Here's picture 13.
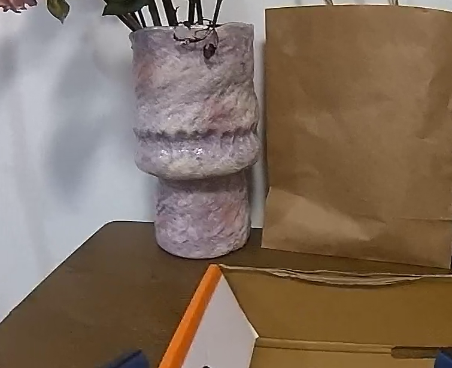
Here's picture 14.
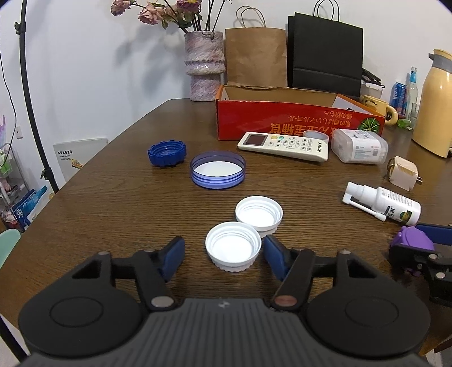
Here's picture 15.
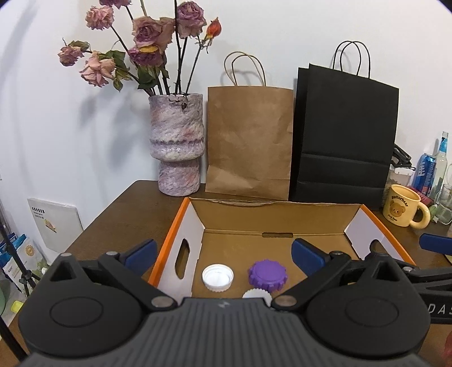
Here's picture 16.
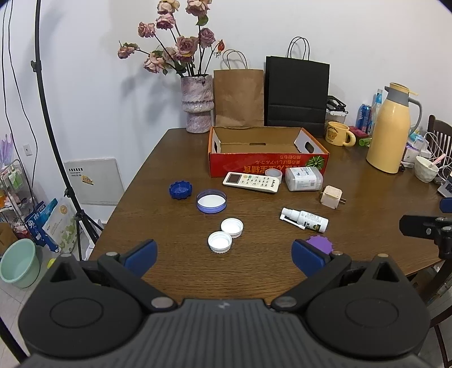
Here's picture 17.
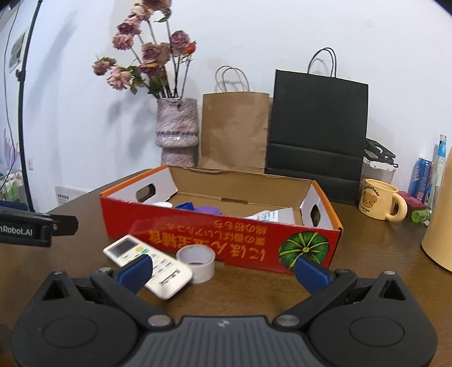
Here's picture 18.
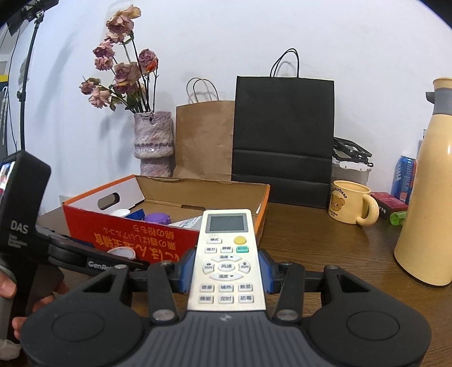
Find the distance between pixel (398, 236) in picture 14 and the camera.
Roughly 13.9 cm from the viewpoint.
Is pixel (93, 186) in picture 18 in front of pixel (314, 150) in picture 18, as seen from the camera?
nope
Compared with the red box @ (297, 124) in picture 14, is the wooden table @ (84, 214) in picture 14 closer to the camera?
yep
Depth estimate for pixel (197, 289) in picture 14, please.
Close to 13.5 cm.
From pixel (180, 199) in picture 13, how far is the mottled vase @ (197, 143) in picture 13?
That's roughly 6.8 cm.
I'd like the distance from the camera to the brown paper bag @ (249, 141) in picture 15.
Its depth is about 47.6 cm.
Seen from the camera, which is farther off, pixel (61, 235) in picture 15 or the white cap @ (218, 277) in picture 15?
I think pixel (61, 235) in picture 15.
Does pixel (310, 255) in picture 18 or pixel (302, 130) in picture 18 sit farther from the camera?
Looks like pixel (302, 130) in picture 18.
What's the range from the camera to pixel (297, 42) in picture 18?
About 46.3 cm from the camera.
